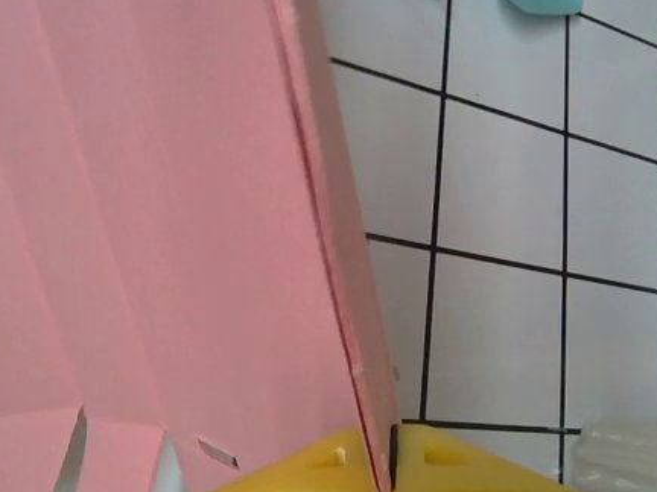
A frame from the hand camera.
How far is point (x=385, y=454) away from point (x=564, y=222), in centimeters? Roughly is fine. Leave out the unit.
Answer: 35
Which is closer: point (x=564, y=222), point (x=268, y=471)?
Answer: point (x=268, y=471)
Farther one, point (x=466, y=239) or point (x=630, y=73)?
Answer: point (x=630, y=73)
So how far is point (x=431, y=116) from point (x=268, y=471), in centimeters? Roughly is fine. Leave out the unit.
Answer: 32
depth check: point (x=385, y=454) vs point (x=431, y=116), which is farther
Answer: point (x=431, y=116)
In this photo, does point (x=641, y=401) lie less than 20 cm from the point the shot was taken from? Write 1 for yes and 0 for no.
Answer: 0
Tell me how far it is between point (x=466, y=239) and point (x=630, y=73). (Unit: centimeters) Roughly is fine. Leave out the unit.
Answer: 21
